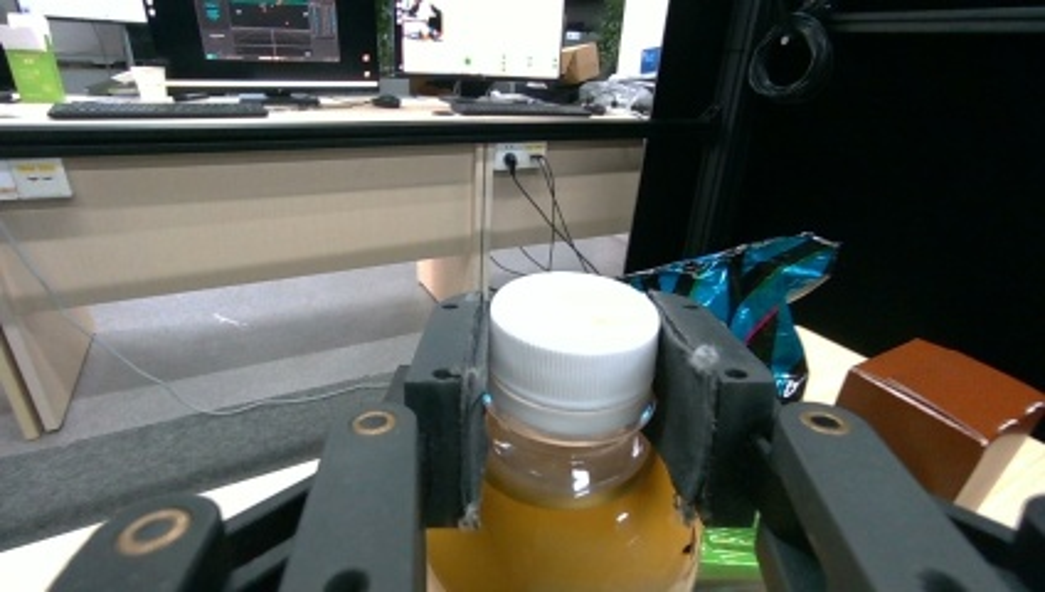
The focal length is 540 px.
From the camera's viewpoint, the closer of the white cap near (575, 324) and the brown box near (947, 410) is the white cap.
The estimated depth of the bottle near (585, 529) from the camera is eight centimetres.
